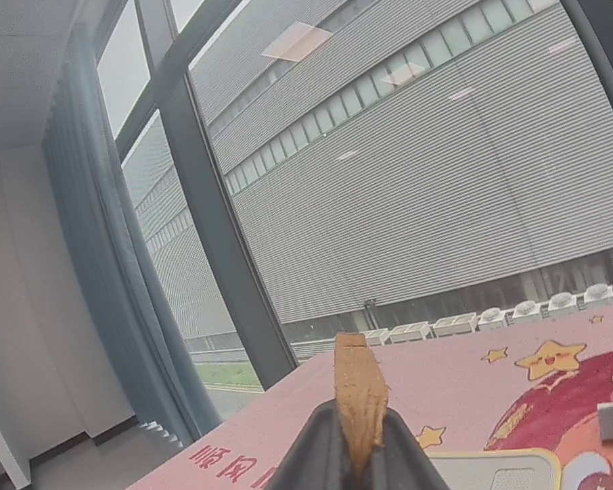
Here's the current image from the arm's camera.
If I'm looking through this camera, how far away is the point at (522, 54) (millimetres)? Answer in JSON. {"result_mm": 650}
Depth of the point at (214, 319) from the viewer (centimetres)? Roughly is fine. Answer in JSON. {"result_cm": 183}
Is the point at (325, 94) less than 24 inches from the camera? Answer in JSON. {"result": false}
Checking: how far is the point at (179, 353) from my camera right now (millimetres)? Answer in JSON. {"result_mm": 1820}
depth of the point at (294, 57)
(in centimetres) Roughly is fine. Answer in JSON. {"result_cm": 110}
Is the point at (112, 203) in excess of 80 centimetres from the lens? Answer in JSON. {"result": true}
